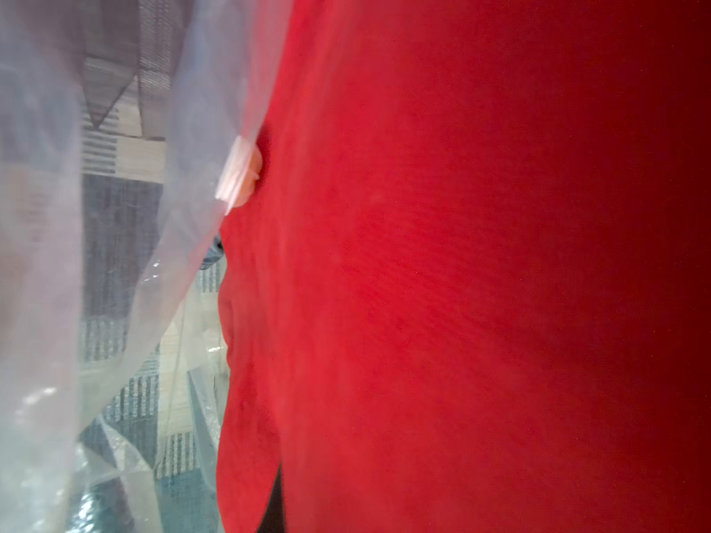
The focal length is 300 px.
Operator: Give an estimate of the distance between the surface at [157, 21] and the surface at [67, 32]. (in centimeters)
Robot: 14.6 cm
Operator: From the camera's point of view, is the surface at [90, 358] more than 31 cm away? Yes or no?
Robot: yes
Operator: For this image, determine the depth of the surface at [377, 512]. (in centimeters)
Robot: 8.4 cm
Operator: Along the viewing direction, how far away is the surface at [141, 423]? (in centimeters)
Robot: 53.1 cm
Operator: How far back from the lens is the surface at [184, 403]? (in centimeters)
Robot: 57.6 cm
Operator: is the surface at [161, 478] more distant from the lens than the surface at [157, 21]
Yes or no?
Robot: yes
